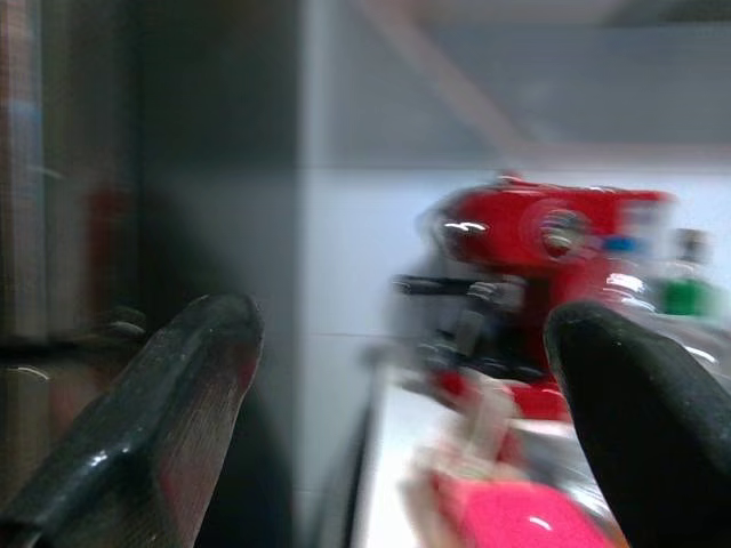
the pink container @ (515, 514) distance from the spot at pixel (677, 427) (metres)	0.204
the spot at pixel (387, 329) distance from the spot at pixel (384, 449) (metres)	0.395
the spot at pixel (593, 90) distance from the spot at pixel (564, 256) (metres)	0.464
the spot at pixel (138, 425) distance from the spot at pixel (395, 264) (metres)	0.784
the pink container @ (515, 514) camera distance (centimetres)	23.5
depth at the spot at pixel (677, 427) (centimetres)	6.2
